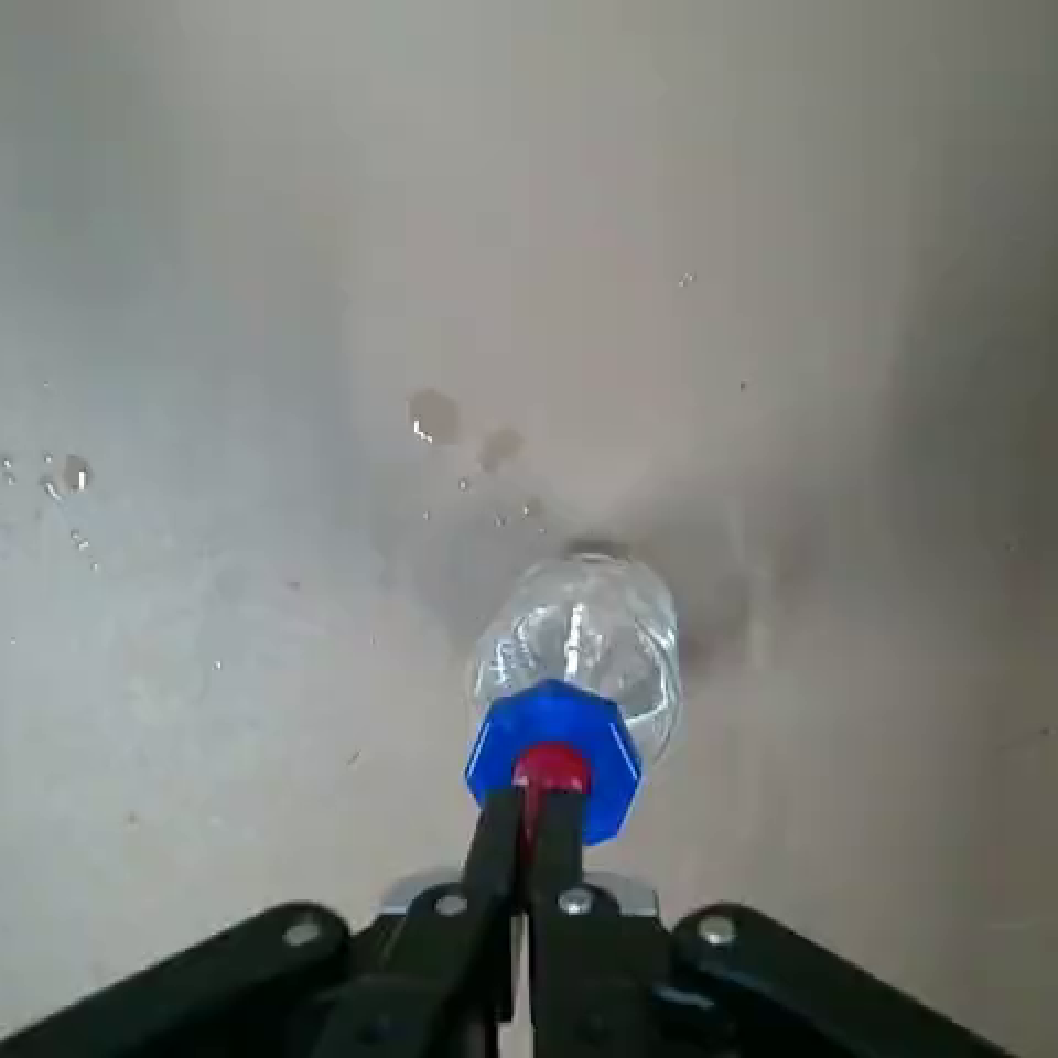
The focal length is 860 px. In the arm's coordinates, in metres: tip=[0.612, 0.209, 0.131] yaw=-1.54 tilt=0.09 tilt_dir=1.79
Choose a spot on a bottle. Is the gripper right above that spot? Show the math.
Bottle: at (587, 640)
Going straight down, the gripper lands at: (594, 649)
Gap right in the picture ~ 0.004 m
Gap up in the picture ~ 0.019 m
Picture right, in the arm's axes = (cos(yaw), sin(yaw)) = (cos(-1.54), sin(-1.54)) = (0.031, -1.000)
Picture up, in the arm's axes = (-sin(yaw), cos(yaw)) = (1.000, 0.031)
Move = gap right * picture right + gap up * picture up = 0.004 * (0.031, -1.000) + 0.019 * (1.000, 0.031) = (0.019, -0.003) m
New position = tip + move = (0.612, 0.209) + (0.019, -0.003) = (0.631, 0.206) m
Length of the move = sqrt(0.019**2 + (-0.003)**2) = 0.019 m
Lined up (within 0.02 m)? 0.019 < 0.02, so yes
